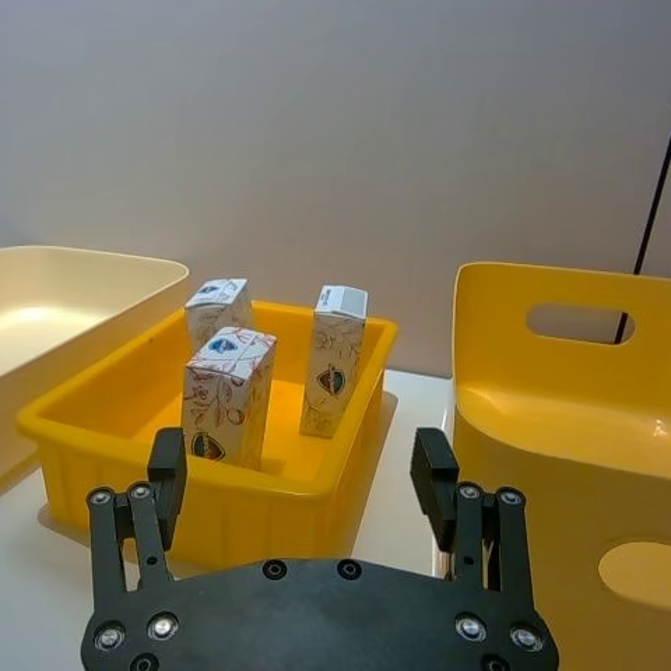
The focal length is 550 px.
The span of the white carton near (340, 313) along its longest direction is 111 mm.
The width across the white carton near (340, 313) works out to 34 mm.
